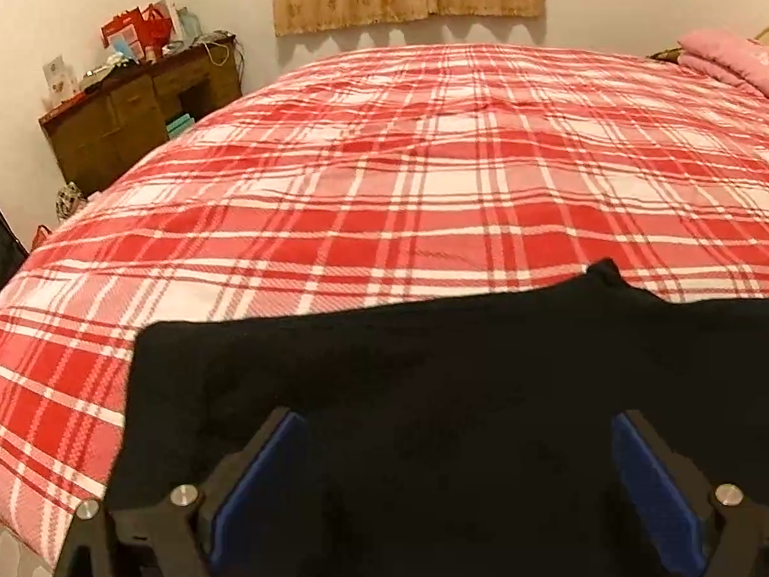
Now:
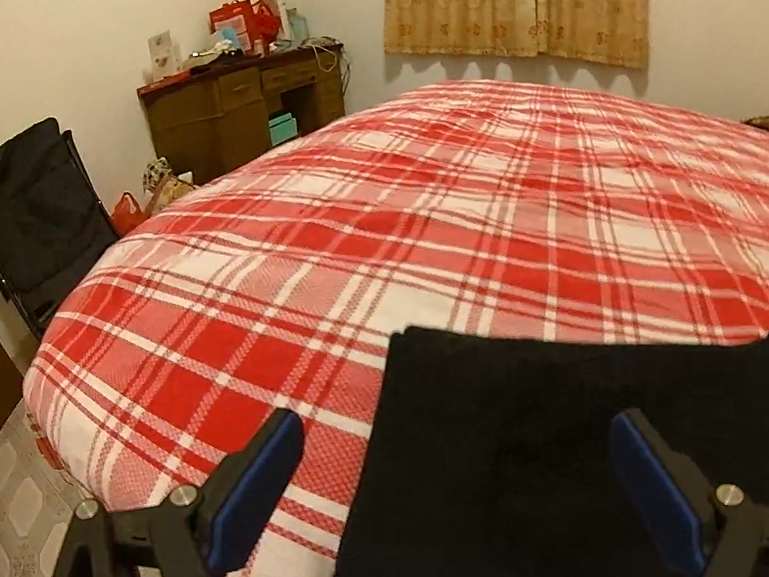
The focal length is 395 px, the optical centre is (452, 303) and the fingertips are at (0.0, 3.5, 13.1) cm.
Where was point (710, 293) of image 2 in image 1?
[522, 231]
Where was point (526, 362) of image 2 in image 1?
[235, 341]
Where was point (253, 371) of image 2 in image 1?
[66, 382]
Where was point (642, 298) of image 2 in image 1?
[428, 249]
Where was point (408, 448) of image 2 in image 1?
[141, 434]
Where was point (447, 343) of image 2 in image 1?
[177, 333]
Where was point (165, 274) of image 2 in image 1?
[22, 309]
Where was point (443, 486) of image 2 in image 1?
[164, 468]
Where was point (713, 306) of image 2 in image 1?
[522, 246]
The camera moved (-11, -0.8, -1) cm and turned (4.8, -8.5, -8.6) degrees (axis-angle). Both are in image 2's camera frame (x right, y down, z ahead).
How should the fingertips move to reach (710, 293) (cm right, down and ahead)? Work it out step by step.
Match in image 1: (522, 231)
Lens distortion: too large to triangulate
Depth by eye: about 26.0 cm
Right of the camera: about 20.1 cm
Down from the camera: about -0.8 cm
From the fingertips = (right, down, depth) - fingertips = (20.1, -0.8, 26.0) - (0.0, 3.5, 13.1) = (20.1, -4.3, 12.9) cm
If I closed now, would that point be between the fingertips? no
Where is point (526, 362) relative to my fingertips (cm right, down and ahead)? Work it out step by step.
Match in image 1: (235, 341)
Lens distortion: too large to triangulate
Depth by eye: about 18.7 cm
Right of the camera = (x - centre x) * depth / focal length = (526 - 452) * 18.7 / 395 = 3.5 cm
Down from the camera = (y - centre y) * depth / focal length = (362 - 303) * 18.7 / 395 = 2.8 cm
From the fingertips = (right, down, depth) - fingertips = (3.5, 2.8, 18.7) - (0.0, 3.5, 13.1) = (3.5, -0.7, 5.6) cm
If I closed now, would that point be between the fingertips? no
